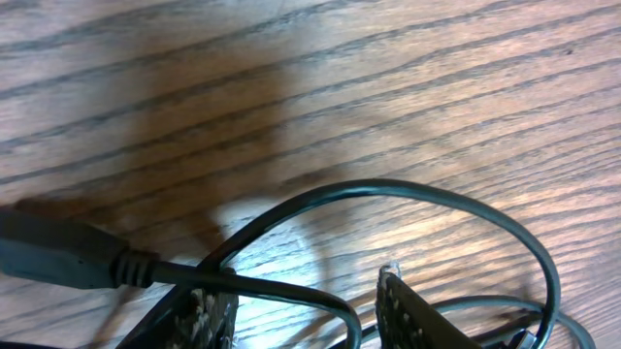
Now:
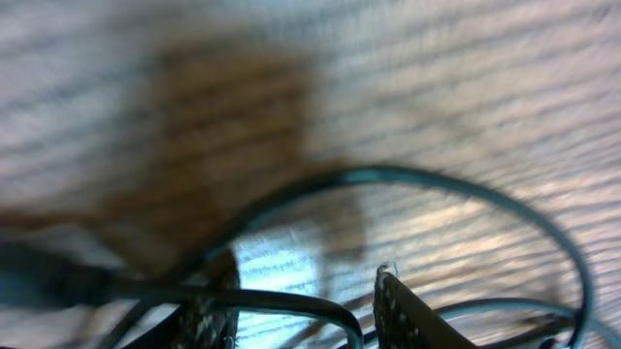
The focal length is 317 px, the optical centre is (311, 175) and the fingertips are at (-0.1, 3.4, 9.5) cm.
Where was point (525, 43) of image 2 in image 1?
[505, 72]
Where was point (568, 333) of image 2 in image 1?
[537, 325]
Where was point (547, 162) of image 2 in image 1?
[522, 175]
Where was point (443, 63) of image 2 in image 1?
[434, 88]
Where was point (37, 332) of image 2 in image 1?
[63, 333]
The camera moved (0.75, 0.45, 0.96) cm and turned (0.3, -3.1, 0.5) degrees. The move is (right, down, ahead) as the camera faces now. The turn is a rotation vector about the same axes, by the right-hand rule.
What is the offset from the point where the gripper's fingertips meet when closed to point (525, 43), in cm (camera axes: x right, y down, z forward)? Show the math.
In image 1: (505, 72)
Lens distortion: small
Corrected for the turn = (505, 72) rotated by (-0.3, 3.1, -0.5) degrees = (528, 68)
Parallax in y = 68 − 43 = 25 px
Pixels from centre = 68 − 175 = -107 px
Depth = (focal length × move down − pixels from centre × move ahead) / parallax = (317 × 0.45 − (-107) × 0.96) / 25 = (142.65 − (-102.72)) / 25 = 245.37 / 25 = 9.8 cm
Right of the camera ≈ 6.8 cm
Down from the camera ≈ -4.2 cm
From the fingertips = (right, down, depth) − fingertips = (6.8, -4.2, 9.8) − (-0.1, 3.4, 9.5) = (6.9, -7.6, 0.3) cm
Is that point where the fingertips would close? no
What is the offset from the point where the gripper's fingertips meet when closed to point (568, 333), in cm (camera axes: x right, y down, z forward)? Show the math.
In image 1: (537, 325)
Lens distortion: small
Corrected for the turn = (537, 325) rotated by (-0.3, 3.1, -0.5) degrees = (566, 331)
Parallax in x = 566 − 568 = -2 px, too small to triangulate
Estimated depth ≈ 14.6 cm
Right of the camera ≈ 12.0 cm
Down from the camera ≈ 7.4 cm
From the fingertips = (right, down, depth) − fingertips = (12.0, 7.4, 14.6) − (-0.1, 3.4, 9.5) = (12.1, 4.0, 5.1) cm
Is that point where the fingertips would close? no
